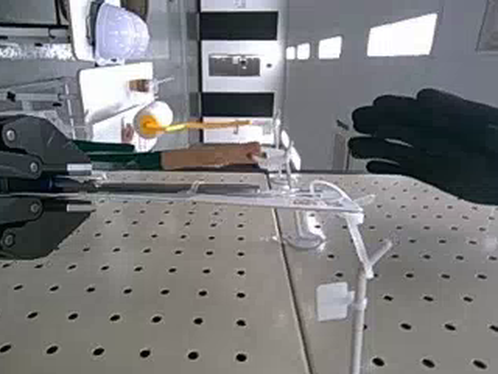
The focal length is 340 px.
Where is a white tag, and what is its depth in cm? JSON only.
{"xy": [333, 295], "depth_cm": 14.6}
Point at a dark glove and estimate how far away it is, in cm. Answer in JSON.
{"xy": [467, 148], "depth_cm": 26.3}
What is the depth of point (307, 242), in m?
0.330
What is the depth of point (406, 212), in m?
0.398
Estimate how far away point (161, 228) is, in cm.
35.9
